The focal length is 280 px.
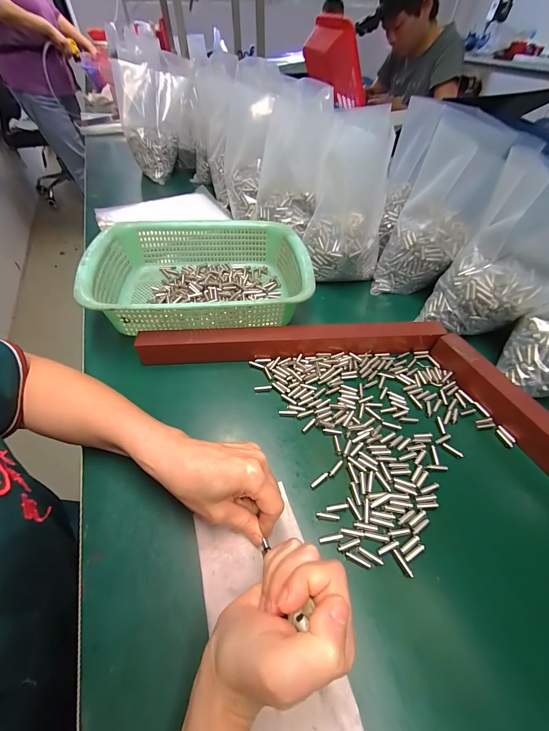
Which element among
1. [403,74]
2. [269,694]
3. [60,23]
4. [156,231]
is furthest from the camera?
[60,23]

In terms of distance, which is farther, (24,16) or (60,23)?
(60,23)

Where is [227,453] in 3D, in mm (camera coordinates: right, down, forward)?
(-39, 73, 234)

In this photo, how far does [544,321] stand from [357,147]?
0.313 metres

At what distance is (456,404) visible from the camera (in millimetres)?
343

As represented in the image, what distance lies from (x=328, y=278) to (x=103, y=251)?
342 millimetres

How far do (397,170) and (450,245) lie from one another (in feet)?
0.582

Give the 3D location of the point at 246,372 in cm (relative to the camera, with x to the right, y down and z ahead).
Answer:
(-3.7, 0.9, 37.1)

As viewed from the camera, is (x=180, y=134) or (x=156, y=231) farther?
(x=180, y=134)

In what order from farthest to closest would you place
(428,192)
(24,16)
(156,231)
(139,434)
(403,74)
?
(24,16)
(403,74)
(156,231)
(428,192)
(139,434)

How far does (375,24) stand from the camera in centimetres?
90.4

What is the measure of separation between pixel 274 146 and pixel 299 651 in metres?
0.599

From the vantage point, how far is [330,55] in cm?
86.6

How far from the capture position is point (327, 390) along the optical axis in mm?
352

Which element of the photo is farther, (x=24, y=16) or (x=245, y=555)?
(x=24, y=16)

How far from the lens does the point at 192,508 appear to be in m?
0.223

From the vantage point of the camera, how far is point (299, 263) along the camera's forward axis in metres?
0.409

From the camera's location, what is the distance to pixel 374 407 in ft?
1.111

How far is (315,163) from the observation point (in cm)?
44.6

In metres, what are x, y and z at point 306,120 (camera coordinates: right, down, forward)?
(0.048, -0.369, 0.426)

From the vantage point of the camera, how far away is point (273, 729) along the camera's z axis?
0.595ft

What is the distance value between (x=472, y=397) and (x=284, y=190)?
44.4 cm

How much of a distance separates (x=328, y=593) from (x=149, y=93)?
0.988 meters
